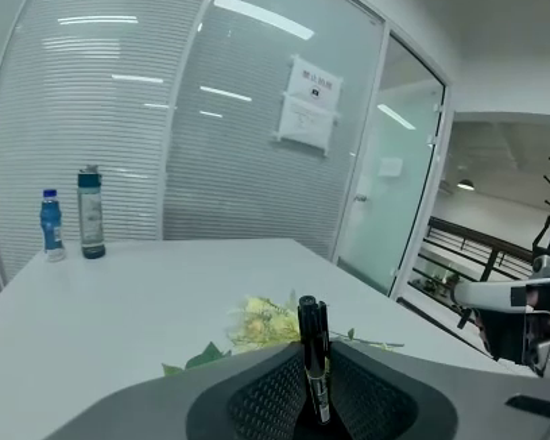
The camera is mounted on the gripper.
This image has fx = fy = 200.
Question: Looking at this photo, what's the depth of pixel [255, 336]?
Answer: about 0.264 m

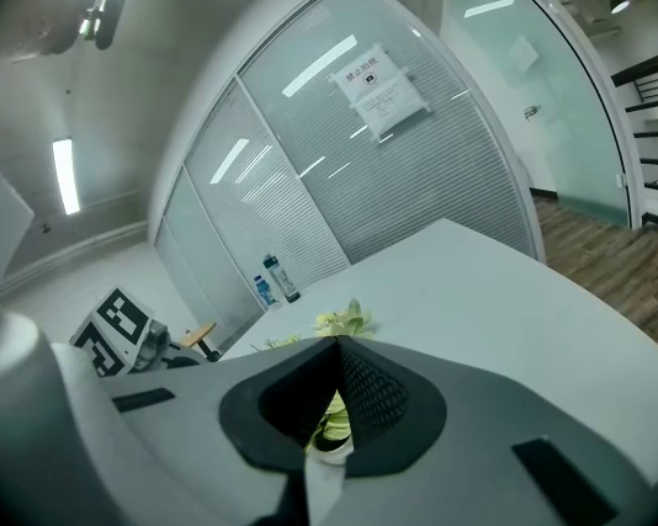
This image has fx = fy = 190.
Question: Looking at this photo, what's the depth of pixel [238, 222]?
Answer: about 1.530 m

